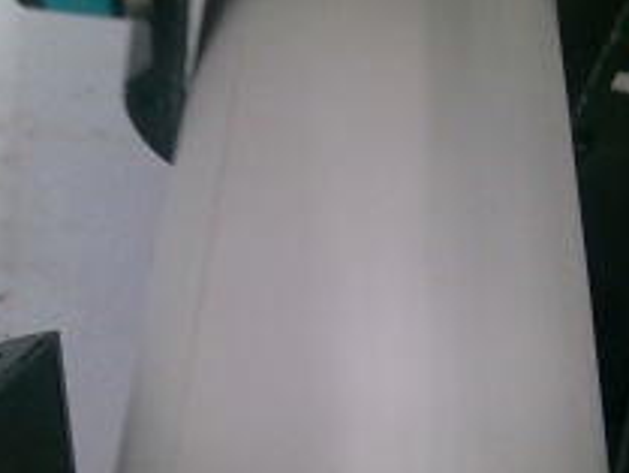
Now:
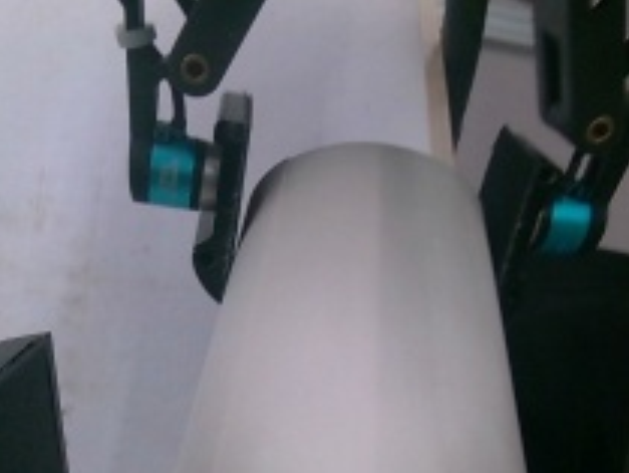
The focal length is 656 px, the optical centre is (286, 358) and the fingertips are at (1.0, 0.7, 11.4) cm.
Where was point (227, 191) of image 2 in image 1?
out of view
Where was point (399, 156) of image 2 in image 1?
out of view
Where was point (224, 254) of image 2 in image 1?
[170, 92]
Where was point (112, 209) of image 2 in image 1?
[44, 38]
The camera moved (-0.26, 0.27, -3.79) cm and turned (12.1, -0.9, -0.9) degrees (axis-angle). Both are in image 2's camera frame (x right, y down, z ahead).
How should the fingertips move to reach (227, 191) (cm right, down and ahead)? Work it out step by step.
In image 1: out of view, so can't triangulate
Depth ≈ 13.4 cm
Right of the camera = (x - centre x) × depth / focal length = (227 - 286) × 13.4 / 656 = -1.2 cm
Down from the camera = (y - centre y) × depth / focal length = (191 - 358) × 13.4 / 656 = -3.4 cm
Offset = (right, down, depth) - fingertips = (-1.2, -3.4, 13.4) - (1.0, 0.7, 11.4) = (-2.2, -4.1, 2.0) cm
If I closed now, would that point be between the fingertips? no
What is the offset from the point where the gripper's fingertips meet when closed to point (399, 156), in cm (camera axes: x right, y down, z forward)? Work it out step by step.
In image 1: out of view, so can't triangulate
Depth ≈ 13.1 cm
Right of the camera = (x - centre x) × depth / focal length = (399 - 286) × 13.1 / 656 = 2.3 cm
Down from the camera = (y - centre y) × depth / focal length = (156 - 358) × 13.1 / 656 = -4.0 cm
Offset = (right, down, depth) - fingertips = (2.3, -4.0, 13.1) - (1.0, 0.7, 11.4) = (1.3, -4.7, 1.7) cm
If I closed now, would that point be between the fingertips? no
